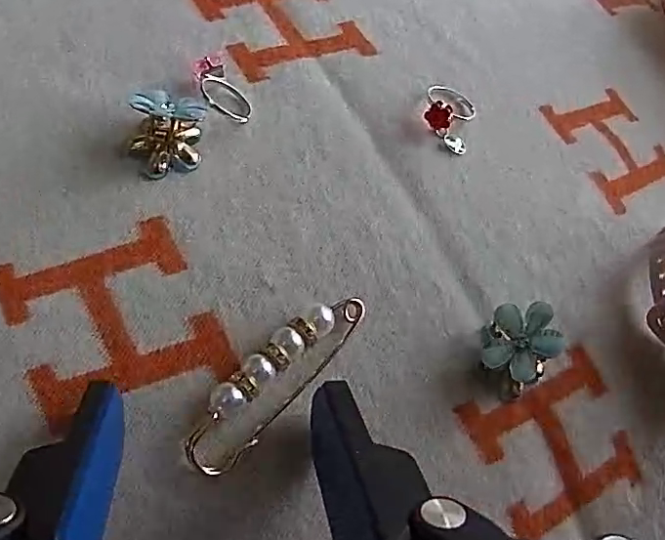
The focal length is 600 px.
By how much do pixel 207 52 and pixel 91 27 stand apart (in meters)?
0.038

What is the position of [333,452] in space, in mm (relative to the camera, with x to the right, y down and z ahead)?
(1, 33, 105)

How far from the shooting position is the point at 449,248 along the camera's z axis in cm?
16.0

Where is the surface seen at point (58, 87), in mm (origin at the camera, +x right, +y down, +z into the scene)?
(-77, -53, 153)

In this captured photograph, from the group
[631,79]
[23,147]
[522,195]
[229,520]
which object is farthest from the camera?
[631,79]

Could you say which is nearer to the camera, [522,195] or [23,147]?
[23,147]

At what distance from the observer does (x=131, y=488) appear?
0.117 metres

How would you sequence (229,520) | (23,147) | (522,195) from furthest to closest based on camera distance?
(522,195) > (23,147) > (229,520)

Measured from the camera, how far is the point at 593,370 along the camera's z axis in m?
0.156

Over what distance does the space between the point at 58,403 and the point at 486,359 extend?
9.9 cm

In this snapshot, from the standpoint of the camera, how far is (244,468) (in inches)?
4.92

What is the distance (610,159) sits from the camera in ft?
0.624

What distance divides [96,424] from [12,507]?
0.028m

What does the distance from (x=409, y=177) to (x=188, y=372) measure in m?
0.081

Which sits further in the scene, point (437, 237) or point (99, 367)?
point (437, 237)

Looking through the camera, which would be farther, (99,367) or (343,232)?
(343,232)

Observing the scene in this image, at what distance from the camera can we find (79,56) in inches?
6.26

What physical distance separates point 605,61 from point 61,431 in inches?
9.01

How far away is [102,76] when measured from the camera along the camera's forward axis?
0.157m

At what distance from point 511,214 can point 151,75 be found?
11.1cm

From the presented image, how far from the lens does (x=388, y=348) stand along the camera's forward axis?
0.144 metres

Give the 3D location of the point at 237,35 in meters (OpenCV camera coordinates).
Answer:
(-0.027, -0.073, 0.175)

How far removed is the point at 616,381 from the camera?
0.156 m
